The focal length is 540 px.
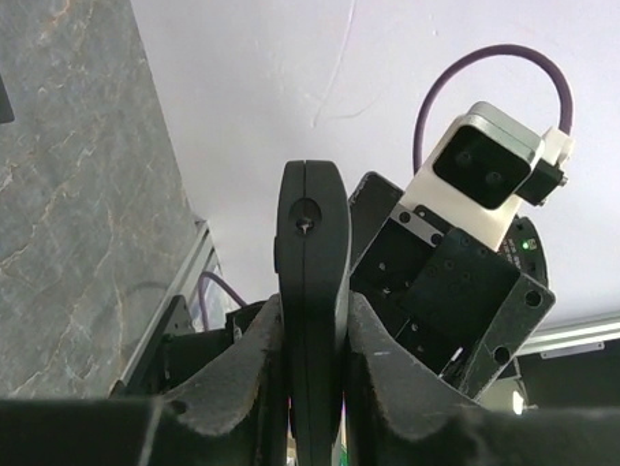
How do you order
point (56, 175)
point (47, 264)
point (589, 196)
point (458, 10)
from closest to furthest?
point (47, 264) → point (56, 175) → point (458, 10) → point (589, 196)

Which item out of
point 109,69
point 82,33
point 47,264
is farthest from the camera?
point 109,69

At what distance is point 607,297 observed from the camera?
0.847 meters

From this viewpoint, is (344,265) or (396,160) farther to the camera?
(396,160)

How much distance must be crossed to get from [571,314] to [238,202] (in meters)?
0.568

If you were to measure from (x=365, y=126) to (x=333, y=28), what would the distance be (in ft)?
0.445

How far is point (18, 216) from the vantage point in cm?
34.4

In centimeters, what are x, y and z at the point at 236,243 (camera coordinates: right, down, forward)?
(-10.8, 1.6, 80.3)

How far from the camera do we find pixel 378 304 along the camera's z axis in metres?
0.264

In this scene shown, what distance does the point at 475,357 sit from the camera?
0.243 metres

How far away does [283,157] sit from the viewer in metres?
0.755

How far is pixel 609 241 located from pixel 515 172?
0.659m

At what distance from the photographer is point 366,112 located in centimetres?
73.5

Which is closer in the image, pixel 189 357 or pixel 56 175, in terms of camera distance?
pixel 56 175

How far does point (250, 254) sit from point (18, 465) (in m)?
0.784

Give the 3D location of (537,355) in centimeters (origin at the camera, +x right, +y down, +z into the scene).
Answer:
(43.4, 23.5, 100.4)

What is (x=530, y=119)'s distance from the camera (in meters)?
0.739

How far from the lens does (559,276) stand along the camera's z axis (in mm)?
833

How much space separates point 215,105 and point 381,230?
510mm

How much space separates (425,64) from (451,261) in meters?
0.514

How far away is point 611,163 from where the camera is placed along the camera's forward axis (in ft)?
2.485

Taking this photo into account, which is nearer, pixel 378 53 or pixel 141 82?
pixel 141 82

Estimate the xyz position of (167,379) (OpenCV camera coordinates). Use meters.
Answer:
(-0.133, 0.137, 0.502)
